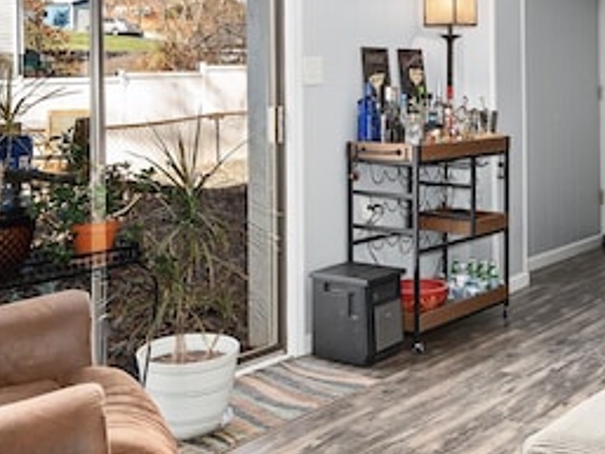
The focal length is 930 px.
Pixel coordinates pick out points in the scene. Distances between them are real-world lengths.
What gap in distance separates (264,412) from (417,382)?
0.65 meters

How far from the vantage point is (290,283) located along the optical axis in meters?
4.36

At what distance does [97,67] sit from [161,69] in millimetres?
303

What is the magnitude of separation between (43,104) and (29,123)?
0.09 m

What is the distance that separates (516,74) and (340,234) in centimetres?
154

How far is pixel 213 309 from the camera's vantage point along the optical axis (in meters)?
3.80

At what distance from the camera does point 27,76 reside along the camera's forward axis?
3.40m

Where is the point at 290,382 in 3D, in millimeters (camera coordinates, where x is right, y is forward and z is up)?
(-34, 4026, -628)

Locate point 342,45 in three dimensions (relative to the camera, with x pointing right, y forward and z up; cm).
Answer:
(19, 443, 87)

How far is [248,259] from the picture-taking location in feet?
14.3

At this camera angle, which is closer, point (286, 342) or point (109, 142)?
point (109, 142)

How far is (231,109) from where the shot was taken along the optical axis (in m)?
4.12

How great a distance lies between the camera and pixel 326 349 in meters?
4.28

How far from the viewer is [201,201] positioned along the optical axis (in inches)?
141

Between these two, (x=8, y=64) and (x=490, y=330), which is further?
(x=490, y=330)

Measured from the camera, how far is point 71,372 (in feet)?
8.49

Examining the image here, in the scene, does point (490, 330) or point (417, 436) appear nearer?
point (417, 436)

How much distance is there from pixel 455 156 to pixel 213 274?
1413 millimetres

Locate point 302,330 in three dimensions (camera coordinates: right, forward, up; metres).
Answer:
(0.01, 4.38, -0.46)

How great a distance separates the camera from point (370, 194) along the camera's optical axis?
4.50m

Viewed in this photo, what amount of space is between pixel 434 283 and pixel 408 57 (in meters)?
1.18
